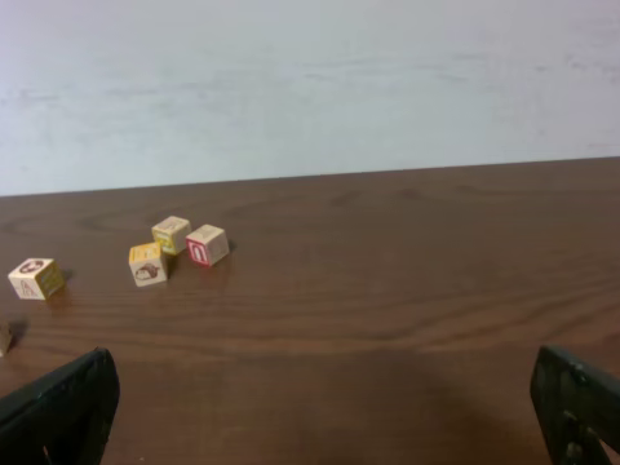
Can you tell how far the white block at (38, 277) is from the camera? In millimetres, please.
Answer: 400 millimetres
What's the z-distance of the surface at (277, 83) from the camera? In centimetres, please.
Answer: 55 centimetres
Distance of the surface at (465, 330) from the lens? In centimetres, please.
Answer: 33 centimetres
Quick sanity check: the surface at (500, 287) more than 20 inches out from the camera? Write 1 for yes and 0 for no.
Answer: 0
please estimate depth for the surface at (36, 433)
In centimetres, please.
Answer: 7 centimetres
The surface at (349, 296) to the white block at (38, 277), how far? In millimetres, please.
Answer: 296 millimetres
